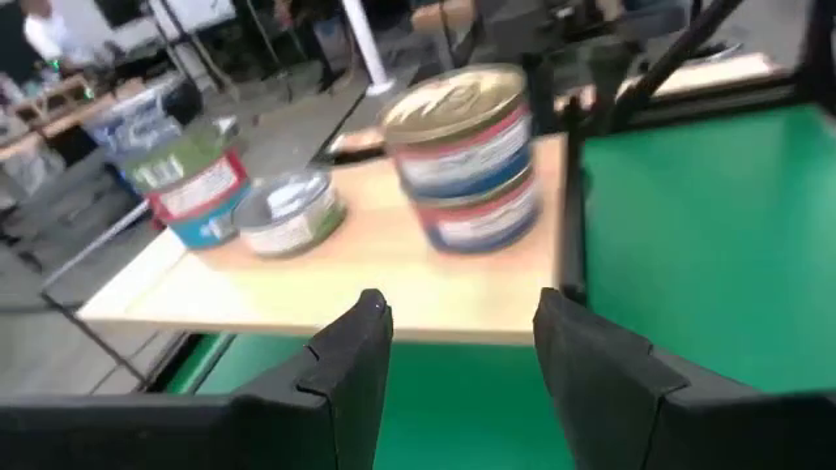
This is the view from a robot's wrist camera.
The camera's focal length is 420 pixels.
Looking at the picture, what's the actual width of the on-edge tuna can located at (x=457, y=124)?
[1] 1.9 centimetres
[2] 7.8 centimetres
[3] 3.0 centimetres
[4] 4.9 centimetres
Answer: [2]
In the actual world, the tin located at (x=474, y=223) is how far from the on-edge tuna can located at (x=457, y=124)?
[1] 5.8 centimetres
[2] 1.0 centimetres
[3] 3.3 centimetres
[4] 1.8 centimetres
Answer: [1]
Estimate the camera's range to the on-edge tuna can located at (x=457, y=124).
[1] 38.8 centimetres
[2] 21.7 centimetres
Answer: [2]
